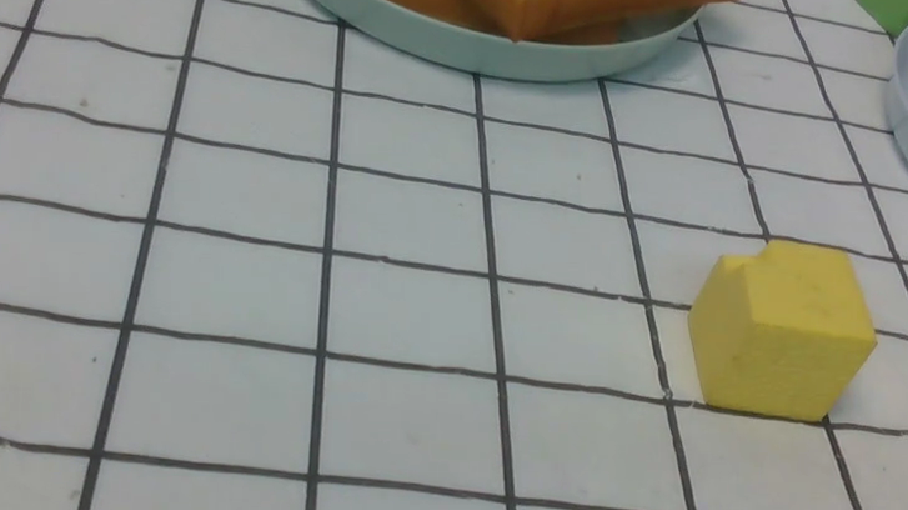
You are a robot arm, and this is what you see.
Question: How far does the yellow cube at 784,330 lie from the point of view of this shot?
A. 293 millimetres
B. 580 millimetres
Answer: A.

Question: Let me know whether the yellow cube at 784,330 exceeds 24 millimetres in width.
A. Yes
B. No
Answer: A.

